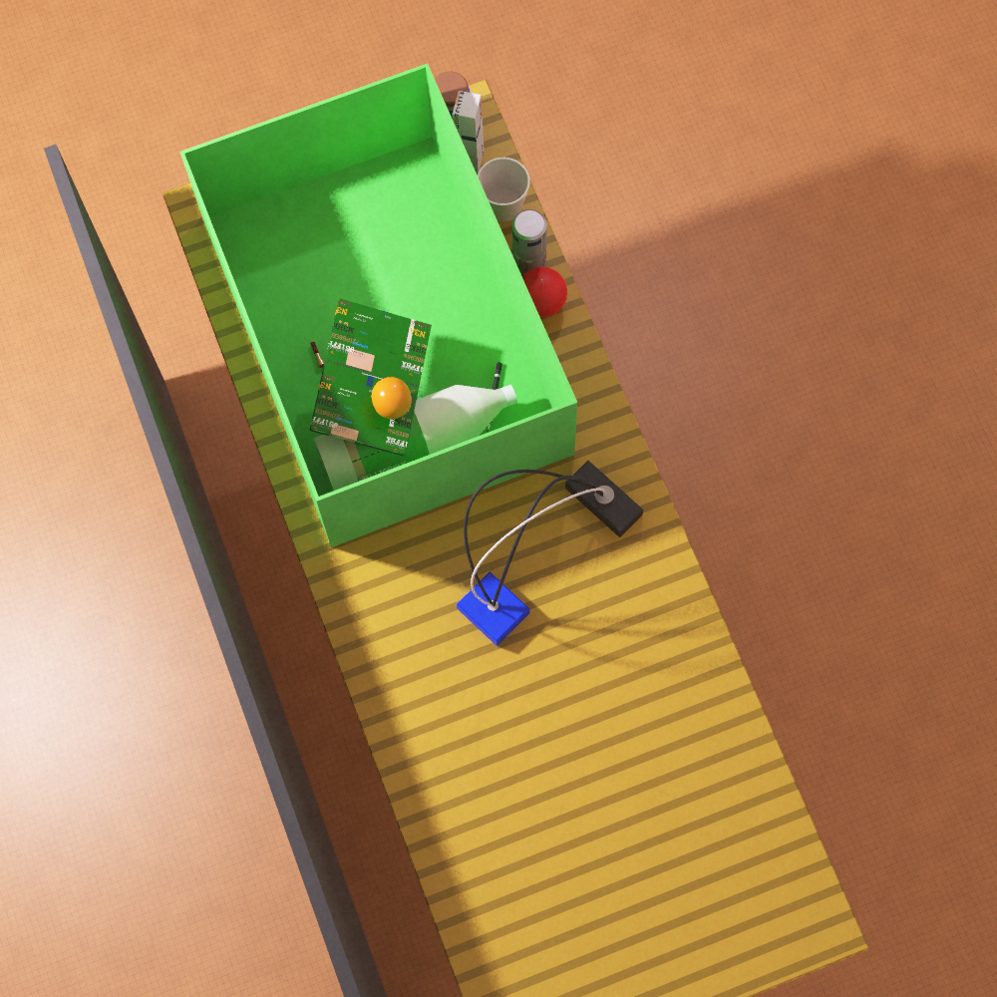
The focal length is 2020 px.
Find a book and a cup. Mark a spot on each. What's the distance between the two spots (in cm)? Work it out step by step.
Book: at (360, 367), depth ≈ 302.6 cm
Cup: at (504, 186), depth ≈ 324.9 cm
Offset across the image ≈ 37.5 cm
Depth offset = 324.9 − 302.6 = 22.3 cm
Total distance = √(offset across the image² + depth offset²) = √(37.5² + 22.3²) = 43.6 cm
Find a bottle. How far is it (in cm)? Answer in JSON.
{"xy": [426, 437], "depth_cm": 303.7}
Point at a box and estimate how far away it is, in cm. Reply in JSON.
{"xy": [470, 125], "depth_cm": 311.8}
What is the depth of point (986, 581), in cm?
377.9
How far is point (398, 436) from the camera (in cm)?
301.4
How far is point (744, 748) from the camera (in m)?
2.958
